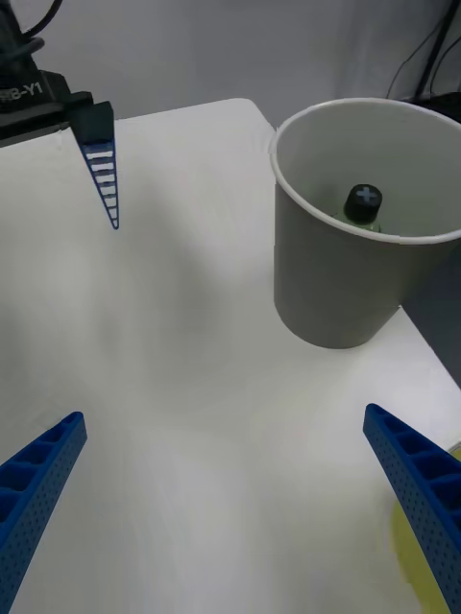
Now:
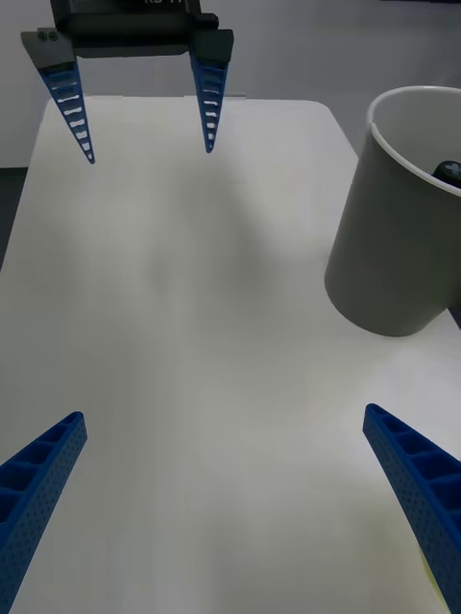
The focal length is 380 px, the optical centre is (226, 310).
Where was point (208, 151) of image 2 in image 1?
[115, 227]
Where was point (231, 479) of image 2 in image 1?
[213, 535]
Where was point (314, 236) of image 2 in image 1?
[257, 254]
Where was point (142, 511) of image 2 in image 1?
[132, 591]
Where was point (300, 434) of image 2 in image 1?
[272, 472]
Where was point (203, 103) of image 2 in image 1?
[96, 182]
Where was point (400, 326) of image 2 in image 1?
[352, 338]
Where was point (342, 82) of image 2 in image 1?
[268, 55]
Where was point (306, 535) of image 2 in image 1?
[293, 575]
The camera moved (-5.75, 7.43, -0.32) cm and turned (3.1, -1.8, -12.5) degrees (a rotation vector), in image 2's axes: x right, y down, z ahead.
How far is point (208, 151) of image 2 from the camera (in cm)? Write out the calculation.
Same point in image 1: (115, 227)
Lens distortion: small
Corrected for the turn = (115, 227) rotated by (-3.1, 1.8, 12.5) degrees = (147, 228)
Disparity in y = 228 - 151 = 77 px
Pixels from centre = 228 - 310 = -82 px
Depth = (focal length * move down - pixels from centre * move ahead) / disparity = (380 * 7.43 - (-82) * (-0.32)) / 77 = (2823.4 - 26.24) / 77 = 2797.16 / 77 = 36.3 cm
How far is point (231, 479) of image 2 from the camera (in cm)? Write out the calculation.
Same point in image 1: (213, 535)
Lens distortion: small
Corrected for the turn = (213, 535) rotated by (-3.1, 1.8, 12.5) degrees = (172, 556)
Disparity in y = 556 - 479 = 77 px
Pixels from centre = 556 - 310 = 246 px
Depth = (focal length * move down - pixels from centre * move ahead) / disparity = (380 * 7.43 - 246 * (-0.32)) / 77 = (2823.4 - (-78.72)) / 77 = 2902.12 / 77 = 37.7 cm
